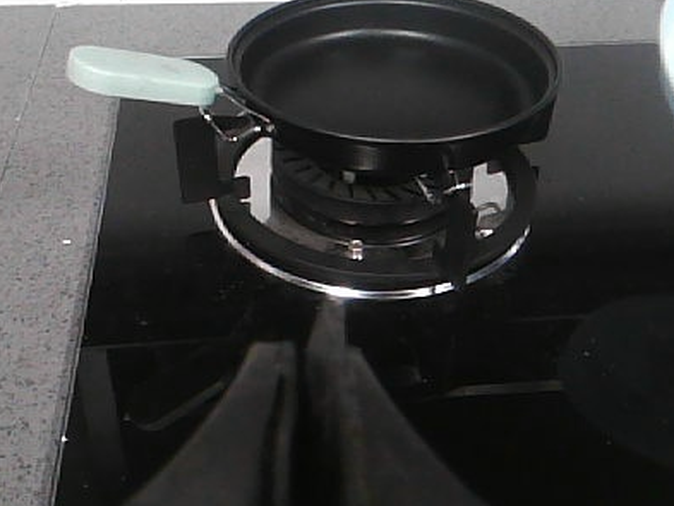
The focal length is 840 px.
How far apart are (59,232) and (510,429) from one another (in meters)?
0.250

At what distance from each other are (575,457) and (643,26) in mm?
430

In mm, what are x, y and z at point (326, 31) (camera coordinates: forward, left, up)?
(472, 6, 125)

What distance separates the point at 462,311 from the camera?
15.86 inches

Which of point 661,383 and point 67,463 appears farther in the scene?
point 661,383

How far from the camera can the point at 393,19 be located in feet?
1.560

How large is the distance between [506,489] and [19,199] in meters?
0.300

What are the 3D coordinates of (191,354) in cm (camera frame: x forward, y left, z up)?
(37.6, 6.5, -4.5)

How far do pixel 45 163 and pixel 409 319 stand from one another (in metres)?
0.240

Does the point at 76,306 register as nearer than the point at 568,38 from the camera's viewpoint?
Yes

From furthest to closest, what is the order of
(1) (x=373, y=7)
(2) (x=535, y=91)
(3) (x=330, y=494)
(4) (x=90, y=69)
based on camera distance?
(1) (x=373, y=7) → (2) (x=535, y=91) → (4) (x=90, y=69) → (3) (x=330, y=494)

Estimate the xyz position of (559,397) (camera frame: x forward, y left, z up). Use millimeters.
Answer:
(365, -95, -61)

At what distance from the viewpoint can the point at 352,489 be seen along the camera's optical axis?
8.3 cm

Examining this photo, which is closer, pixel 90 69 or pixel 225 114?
pixel 90 69

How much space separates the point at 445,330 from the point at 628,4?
42.5 centimetres

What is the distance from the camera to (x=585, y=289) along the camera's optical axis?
41.8 cm

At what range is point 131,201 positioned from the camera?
0.459 meters

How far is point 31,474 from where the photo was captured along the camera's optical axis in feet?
1.084

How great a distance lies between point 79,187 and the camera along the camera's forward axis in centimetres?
47.2

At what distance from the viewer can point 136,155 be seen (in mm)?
494

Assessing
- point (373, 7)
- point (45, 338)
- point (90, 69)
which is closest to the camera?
point (90, 69)

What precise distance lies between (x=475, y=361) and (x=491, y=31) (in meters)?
0.185

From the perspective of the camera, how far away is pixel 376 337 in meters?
0.387
